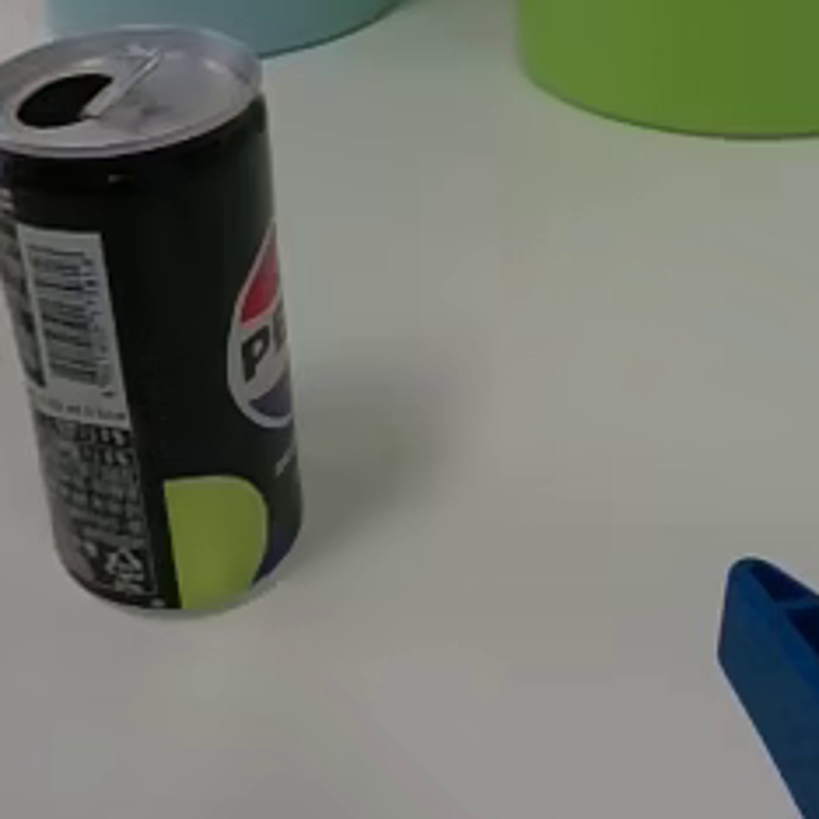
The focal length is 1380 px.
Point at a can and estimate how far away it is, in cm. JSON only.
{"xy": [131, 222], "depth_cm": 22.6}
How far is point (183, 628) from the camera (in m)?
0.267
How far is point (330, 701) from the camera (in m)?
0.247
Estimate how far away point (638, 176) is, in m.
0.411
